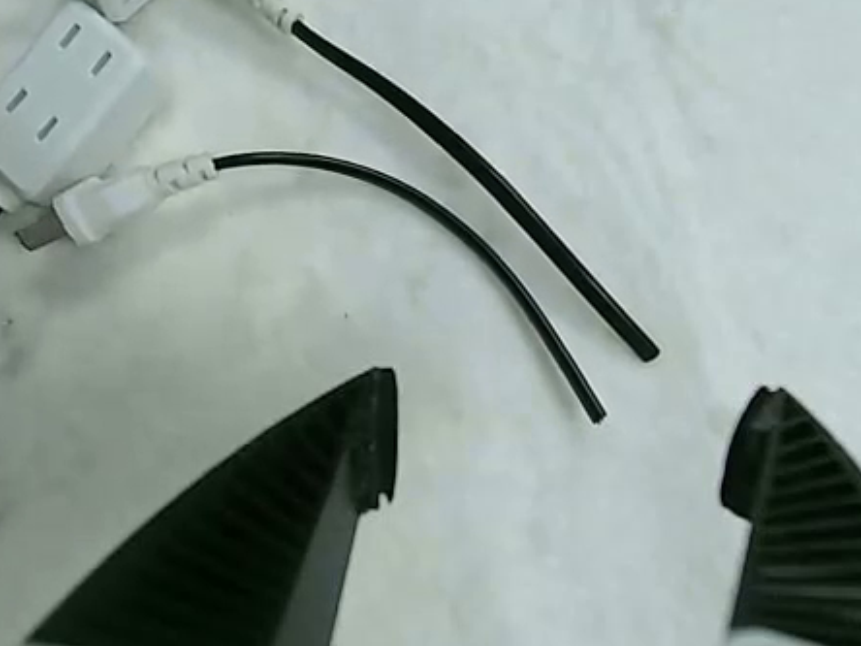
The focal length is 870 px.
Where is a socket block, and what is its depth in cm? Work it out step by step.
Position in the image: (61, 96)
Opposite edges: (10, 185), (127, 37)
Size in pixels = √((127 − 10)² + (185 − 37)²) = 189 px
Physical size ≈ 4.8 cm
Distance from the camera = focal length × physical size ÷ size in pixels = 870 × 4.8 ÷ 189 = 22.1 cm
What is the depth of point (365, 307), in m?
0.228
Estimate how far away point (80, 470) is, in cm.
22.8
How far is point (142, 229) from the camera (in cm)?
23.6
